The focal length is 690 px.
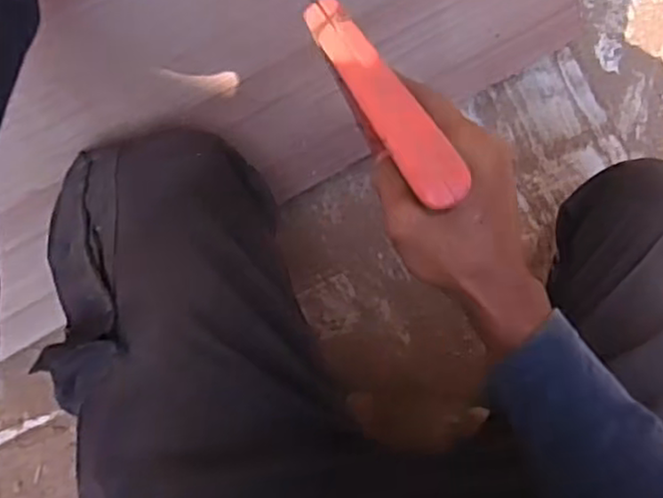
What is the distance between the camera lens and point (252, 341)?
479 millimetres

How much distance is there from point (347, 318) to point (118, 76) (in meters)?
0.35

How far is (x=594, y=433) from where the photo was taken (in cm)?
35.6

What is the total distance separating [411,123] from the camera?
1.113 feet

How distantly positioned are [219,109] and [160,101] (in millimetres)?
48

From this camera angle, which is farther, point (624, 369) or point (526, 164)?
point (526, 164)

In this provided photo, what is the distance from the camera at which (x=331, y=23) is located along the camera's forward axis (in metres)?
0.35

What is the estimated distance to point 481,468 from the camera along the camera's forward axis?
48.5 centimetres

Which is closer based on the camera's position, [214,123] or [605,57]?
[214,123]

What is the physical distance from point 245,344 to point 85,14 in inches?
9.33

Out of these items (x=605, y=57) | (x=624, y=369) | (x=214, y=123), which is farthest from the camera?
(x=605, y=57)

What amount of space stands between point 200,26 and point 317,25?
7.12 inches

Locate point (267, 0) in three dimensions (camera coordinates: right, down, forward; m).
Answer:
(-0.046, -0.184, 0.505)

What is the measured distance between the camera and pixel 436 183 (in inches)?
13.25

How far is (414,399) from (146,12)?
47.6 cm

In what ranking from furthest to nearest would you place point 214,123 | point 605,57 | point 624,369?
point 605,57, point 214,123, point 624,369

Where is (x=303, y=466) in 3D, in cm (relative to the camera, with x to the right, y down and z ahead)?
(-1.2, 12.9, 46.9)

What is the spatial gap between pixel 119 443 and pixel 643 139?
1.901ft

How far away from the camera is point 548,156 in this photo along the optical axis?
2.382 ft

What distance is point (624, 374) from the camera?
0.52m

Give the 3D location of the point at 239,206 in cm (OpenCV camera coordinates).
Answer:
(-6.3, -3.4, 52.3)

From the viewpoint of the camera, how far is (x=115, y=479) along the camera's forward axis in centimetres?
48.0

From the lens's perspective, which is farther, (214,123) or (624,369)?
(214,123)
